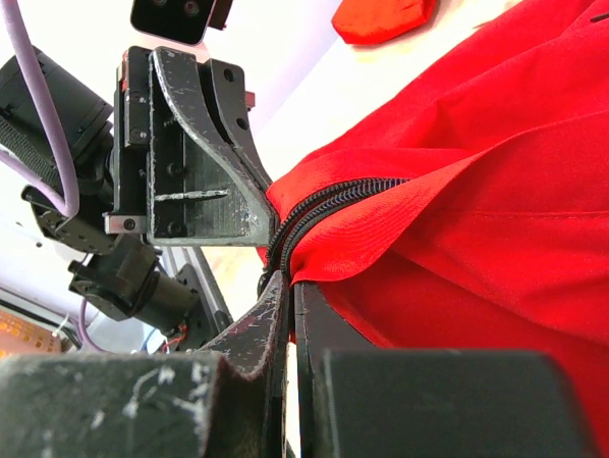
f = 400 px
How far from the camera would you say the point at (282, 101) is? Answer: The distance between the lens and the point at (282, 101) is 78.5 centimetres.
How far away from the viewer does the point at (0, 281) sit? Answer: Seen from the camera, the point at (0, 281) lies at a depth of 69.4 centimetres.
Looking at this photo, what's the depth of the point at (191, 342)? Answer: From the lens, the point at (191, 342) is about 46.8 centimetres away.
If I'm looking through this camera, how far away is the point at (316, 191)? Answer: In this image, the depth of the point at (316, 191) is roughly 15.2 centimetres.
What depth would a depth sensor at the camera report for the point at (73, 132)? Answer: The point at (73, 132) has a depth from the camera of 25.5 centimetres.
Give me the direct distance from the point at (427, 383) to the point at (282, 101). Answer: The real-world distance between the point at (427, 383) and the point at (282, 101) is approximately 79.6 centimetres.
